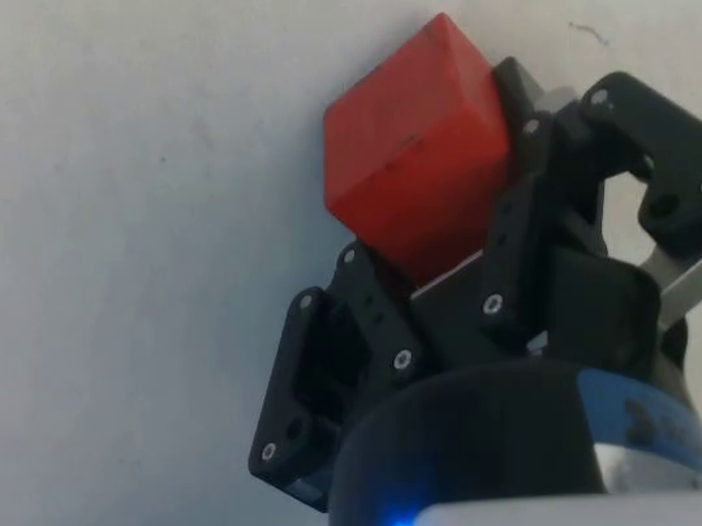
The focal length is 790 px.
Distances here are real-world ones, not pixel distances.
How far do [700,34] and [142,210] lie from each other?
0.650 ft

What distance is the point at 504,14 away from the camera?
0.825ft

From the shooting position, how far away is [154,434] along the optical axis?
13.74 inches

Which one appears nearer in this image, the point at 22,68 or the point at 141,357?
the point at 22,68

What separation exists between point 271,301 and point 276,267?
1.7 cm

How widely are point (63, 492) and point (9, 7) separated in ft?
0.739

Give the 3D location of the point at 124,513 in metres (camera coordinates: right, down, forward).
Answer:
(-0.107, 0.119, 0.379)

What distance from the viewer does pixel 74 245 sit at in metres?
0.285

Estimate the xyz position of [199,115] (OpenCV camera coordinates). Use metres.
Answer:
(-0.050, -0.048, 0.260)

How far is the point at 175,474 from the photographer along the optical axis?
1.202ft

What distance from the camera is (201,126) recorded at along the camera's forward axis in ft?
0.862

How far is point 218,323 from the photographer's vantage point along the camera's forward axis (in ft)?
1.034

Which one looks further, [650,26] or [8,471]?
[8,471]

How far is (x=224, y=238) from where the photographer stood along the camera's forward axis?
0.291 metres

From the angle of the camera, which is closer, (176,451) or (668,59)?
(668,59)

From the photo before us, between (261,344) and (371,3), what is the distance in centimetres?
14.5

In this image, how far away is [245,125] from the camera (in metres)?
0.264

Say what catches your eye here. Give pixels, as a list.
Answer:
- cube [417,166]
